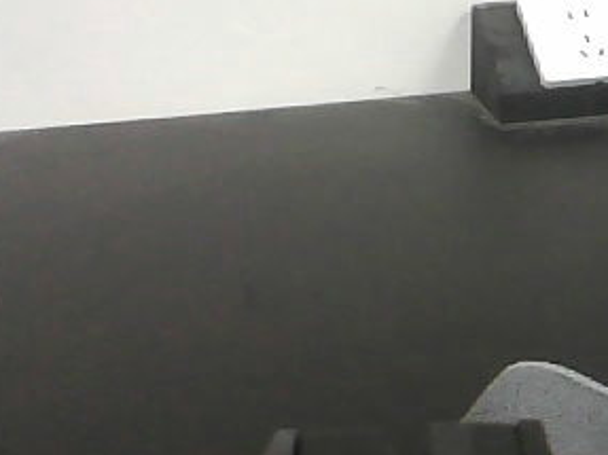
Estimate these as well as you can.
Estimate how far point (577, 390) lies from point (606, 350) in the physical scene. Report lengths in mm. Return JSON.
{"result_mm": 61}
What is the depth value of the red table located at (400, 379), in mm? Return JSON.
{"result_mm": null}
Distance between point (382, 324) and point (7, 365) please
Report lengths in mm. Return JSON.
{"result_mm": 170}
